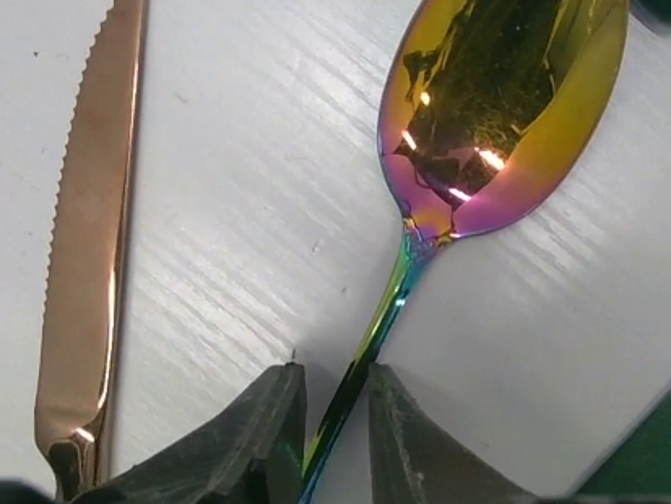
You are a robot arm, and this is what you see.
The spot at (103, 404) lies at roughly 6.4 inches from the camera.
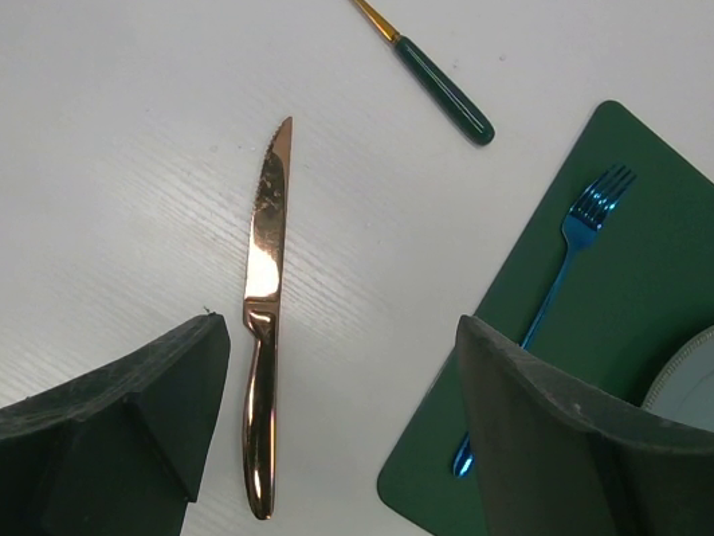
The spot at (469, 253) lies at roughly 12.5 inches from the camera.
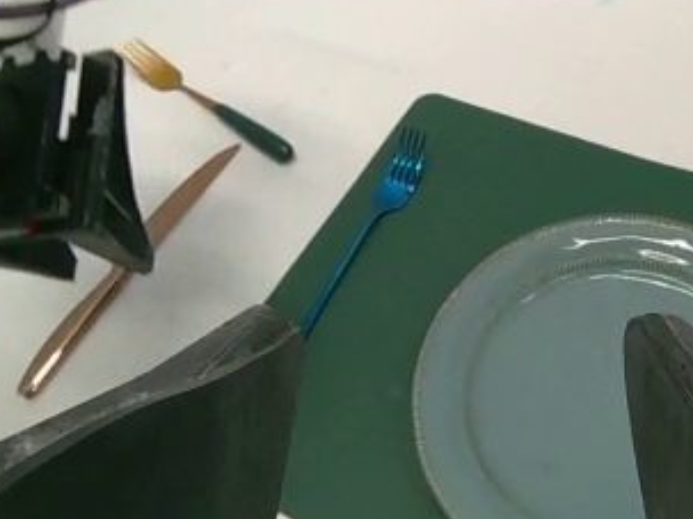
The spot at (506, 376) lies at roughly 19.4 inches from the camera.
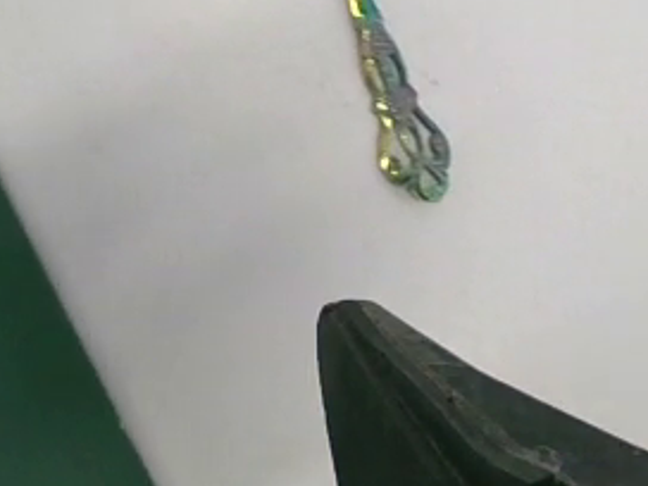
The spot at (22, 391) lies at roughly 10.3 inches from the camera.
